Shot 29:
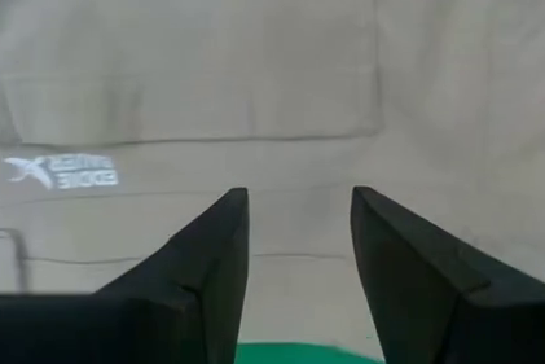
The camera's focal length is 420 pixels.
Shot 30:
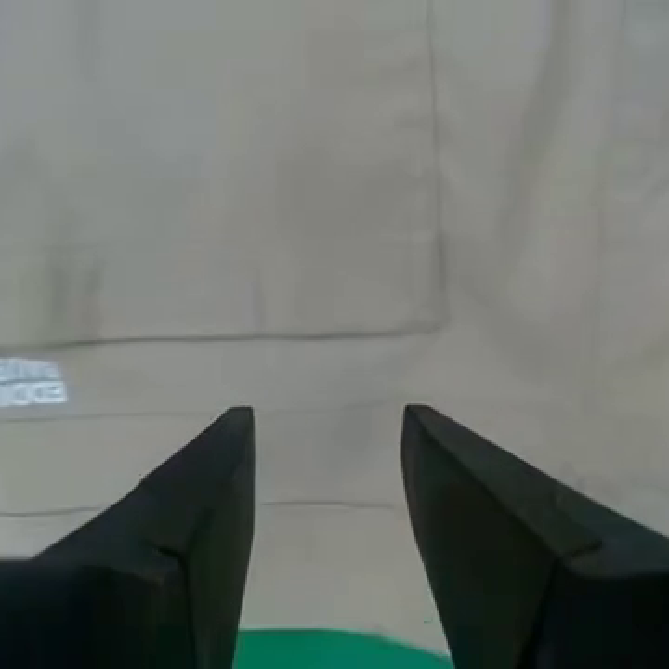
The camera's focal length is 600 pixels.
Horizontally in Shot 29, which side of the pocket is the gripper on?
right

